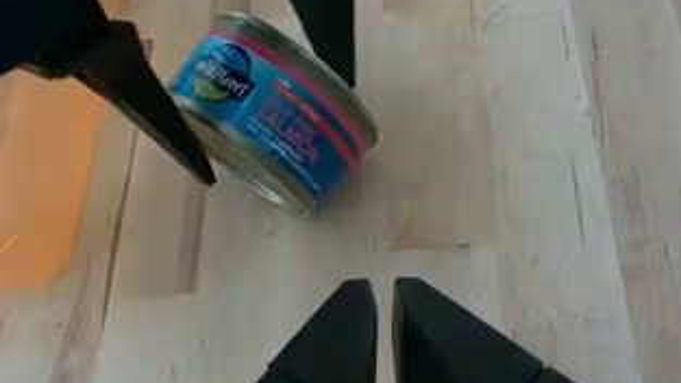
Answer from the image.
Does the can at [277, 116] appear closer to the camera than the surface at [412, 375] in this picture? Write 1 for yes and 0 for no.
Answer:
0
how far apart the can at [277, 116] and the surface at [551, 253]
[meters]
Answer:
0.121 meters
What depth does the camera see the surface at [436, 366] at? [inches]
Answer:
3.2 inches
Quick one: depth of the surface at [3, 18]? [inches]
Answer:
7.4 inches
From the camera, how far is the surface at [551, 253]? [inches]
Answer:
11.1 inches
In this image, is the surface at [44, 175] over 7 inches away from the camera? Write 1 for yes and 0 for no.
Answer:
1
